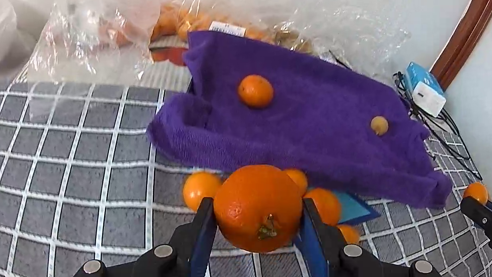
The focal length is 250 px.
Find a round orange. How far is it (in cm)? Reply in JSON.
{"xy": [257, 204], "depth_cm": 9.6}
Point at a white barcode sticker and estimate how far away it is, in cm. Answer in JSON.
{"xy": [217, 25], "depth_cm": 35.4}
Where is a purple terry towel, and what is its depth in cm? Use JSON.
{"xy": [315, 128], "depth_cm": 29.8}
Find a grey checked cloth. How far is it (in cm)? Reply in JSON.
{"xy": [67, 186], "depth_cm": 16.4}
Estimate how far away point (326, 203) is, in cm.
20.4
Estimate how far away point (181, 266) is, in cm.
6.7
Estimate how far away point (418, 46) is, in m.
0.529
